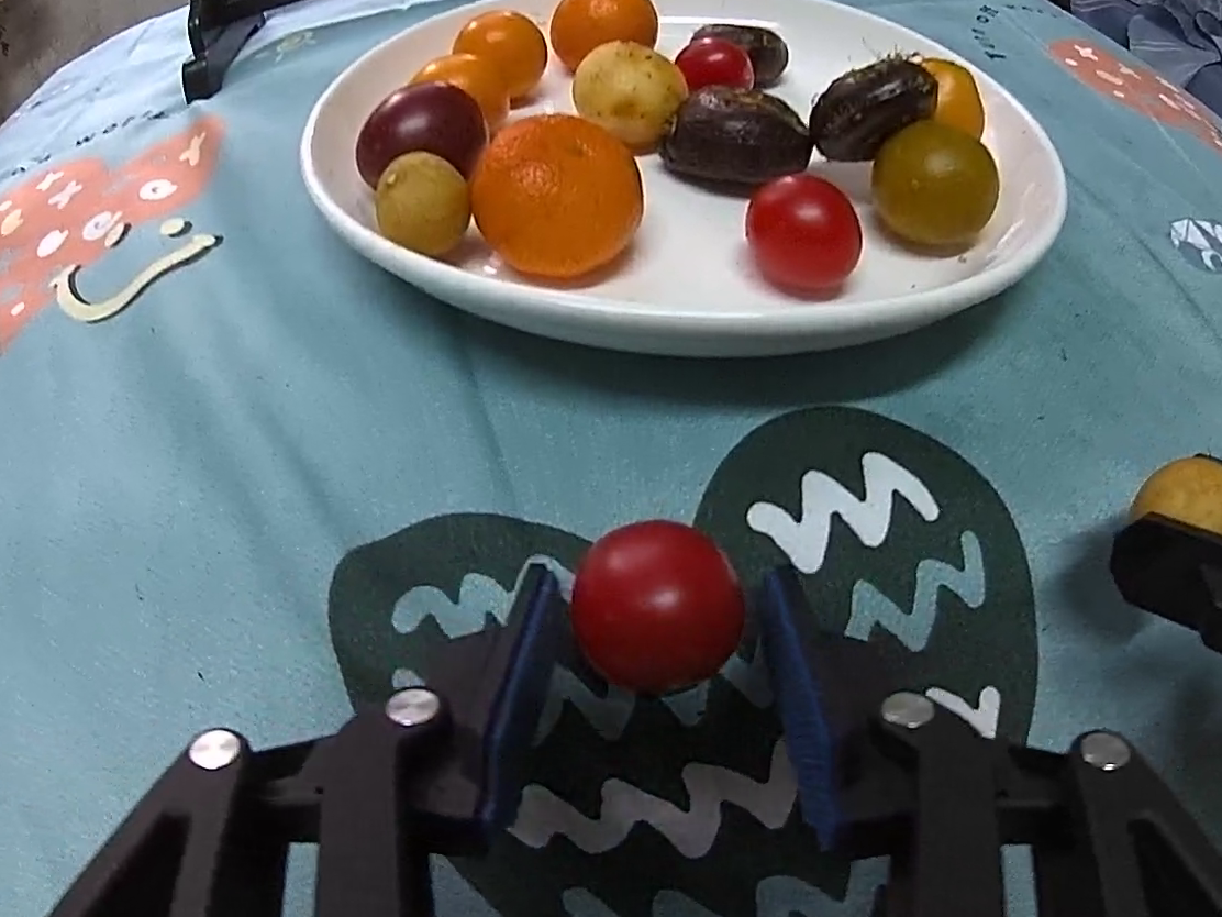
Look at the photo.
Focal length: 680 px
width check, the red tomato at column 654, row 592 vs 1.7 inches: is it wider
Yes or no?
No.
What's the range from the camera to the white plate at column 671, row 318?
~5.0 inches.
How far do you reckon the red tomato at column 654, row 592 is from the white plate at column 671, row 318?
~2.0 inches.
Ranking the blue cloth at column 239, row 562 and the red tomato at column 654, row 592 by distance from the camera, which comes out farther?
The blue cloth.
